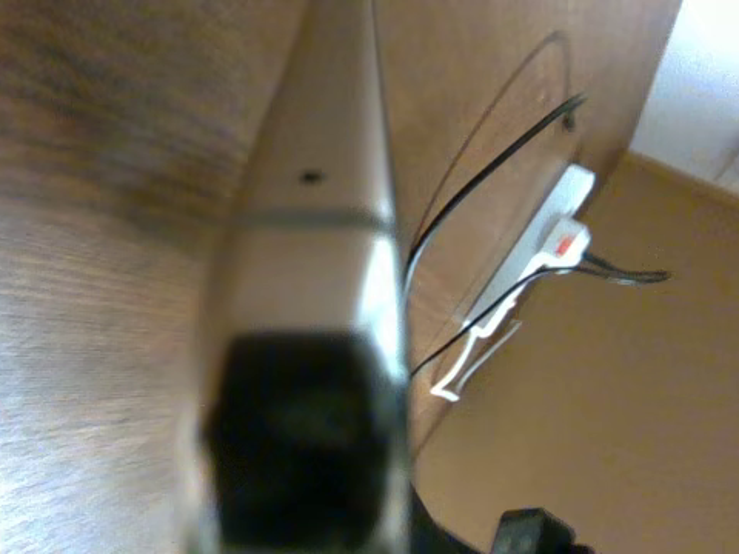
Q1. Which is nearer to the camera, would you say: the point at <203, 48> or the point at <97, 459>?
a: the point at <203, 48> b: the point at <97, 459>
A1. a

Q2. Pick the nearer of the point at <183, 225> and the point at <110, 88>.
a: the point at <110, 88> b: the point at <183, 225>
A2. a

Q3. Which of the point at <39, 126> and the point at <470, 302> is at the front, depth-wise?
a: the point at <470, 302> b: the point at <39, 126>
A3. b

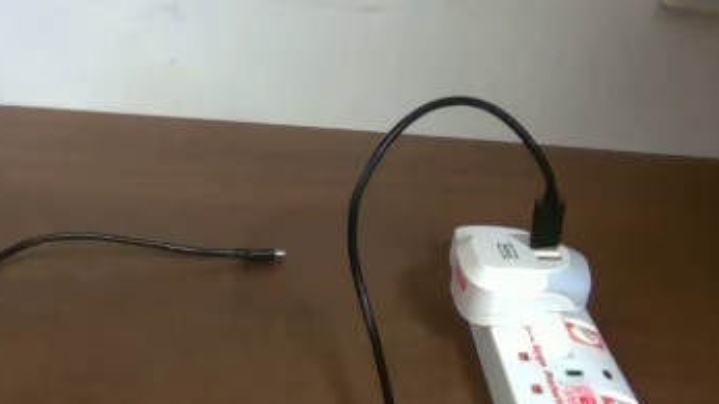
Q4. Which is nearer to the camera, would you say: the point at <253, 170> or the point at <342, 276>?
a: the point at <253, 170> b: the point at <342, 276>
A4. b

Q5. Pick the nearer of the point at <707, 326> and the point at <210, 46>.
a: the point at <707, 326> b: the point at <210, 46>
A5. a

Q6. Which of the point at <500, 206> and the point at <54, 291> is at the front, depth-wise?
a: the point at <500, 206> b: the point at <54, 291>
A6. b

